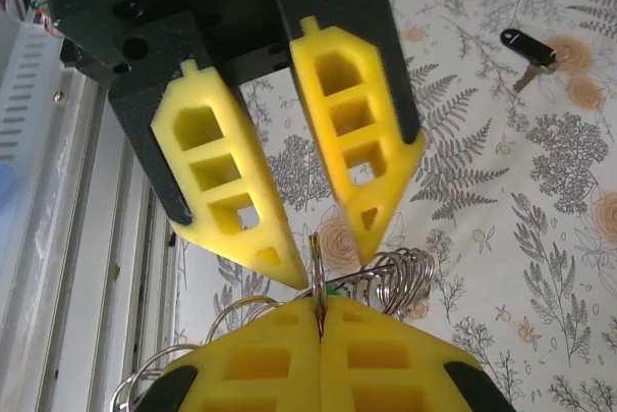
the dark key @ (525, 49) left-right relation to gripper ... right
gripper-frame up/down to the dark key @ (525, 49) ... 2.1 cm up
